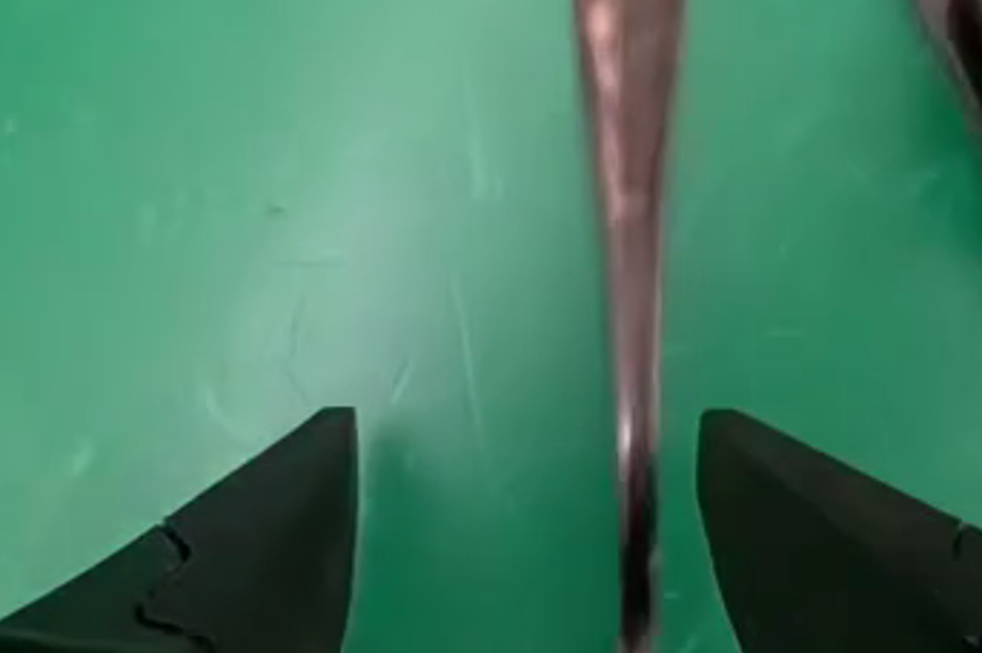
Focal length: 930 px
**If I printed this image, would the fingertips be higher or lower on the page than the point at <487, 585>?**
higher

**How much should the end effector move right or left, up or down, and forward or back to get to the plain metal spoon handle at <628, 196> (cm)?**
right 1.5 centimeters, then up 2.4 centimeters, then forward 2.7 centimeters

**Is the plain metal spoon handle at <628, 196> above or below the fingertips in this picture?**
above

